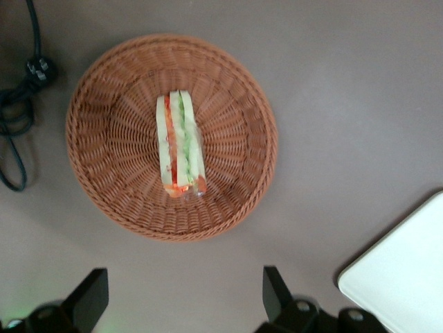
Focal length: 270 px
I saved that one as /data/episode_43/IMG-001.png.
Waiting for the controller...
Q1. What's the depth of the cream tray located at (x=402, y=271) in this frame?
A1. 489 millimeters

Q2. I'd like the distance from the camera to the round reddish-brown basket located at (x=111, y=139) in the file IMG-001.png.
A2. 408 millimeters

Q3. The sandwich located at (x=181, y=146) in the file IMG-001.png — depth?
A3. 323 millimeters

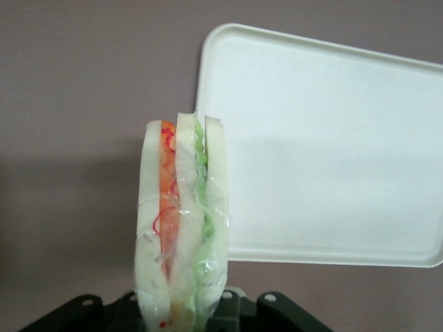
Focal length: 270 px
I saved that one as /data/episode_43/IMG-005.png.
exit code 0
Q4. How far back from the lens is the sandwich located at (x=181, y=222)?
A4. 107 millimeters

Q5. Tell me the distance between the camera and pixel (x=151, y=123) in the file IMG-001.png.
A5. 397 millimeters

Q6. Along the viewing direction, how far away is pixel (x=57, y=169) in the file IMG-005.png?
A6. 288 millimeters

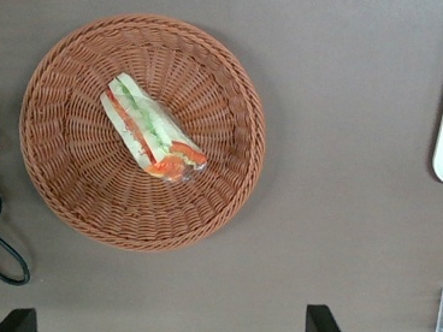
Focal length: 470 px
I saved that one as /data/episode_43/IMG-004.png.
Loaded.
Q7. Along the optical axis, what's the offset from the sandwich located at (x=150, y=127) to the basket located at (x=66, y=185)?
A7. 94 millimeters

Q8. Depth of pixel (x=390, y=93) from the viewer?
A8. 594 millimeters

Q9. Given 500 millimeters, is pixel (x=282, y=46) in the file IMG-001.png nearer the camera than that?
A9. Yes

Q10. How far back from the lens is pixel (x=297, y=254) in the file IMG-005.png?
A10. 347 millimeters

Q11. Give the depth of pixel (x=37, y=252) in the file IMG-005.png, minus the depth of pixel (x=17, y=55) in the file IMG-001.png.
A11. -86 millimeters

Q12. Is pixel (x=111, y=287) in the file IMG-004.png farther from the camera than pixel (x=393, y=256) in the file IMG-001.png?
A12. Yes

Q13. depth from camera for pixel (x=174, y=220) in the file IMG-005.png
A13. 107 millimeters

